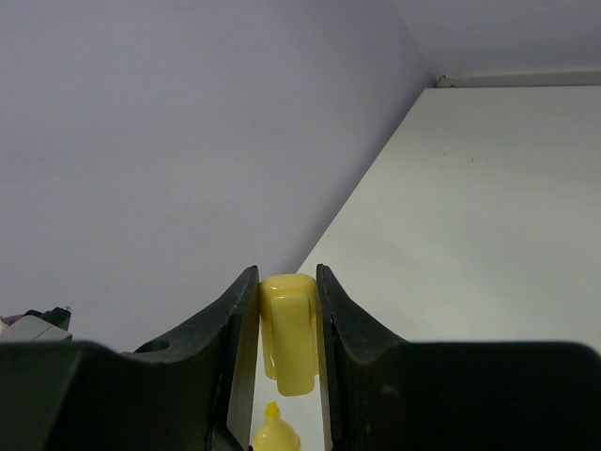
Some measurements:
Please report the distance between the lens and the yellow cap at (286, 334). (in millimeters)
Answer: The yellow cap at (286, 334) sits about 136 millimeters away.
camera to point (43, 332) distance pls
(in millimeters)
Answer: I'd say 172 millimeters.
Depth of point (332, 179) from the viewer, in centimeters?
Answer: Roughly 66 centimeters.
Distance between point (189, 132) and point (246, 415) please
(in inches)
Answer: 19 inches or so.
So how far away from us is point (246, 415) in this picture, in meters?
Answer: Roughly 0.10 meters.
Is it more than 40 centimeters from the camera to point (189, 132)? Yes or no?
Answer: Yes
